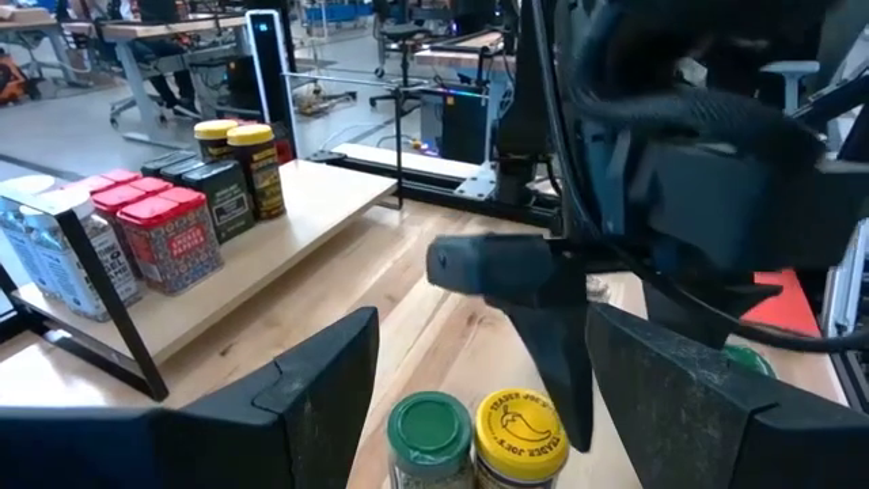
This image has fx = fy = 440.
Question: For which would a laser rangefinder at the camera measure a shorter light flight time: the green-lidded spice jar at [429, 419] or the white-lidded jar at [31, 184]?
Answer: the green-lidded spice jar

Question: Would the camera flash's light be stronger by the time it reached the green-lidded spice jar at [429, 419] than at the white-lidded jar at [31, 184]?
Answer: yes

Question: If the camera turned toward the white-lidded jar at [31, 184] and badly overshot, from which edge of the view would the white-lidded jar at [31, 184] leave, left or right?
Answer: right

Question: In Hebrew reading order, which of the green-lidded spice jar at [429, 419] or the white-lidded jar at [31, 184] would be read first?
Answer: the green-lidded spice jar

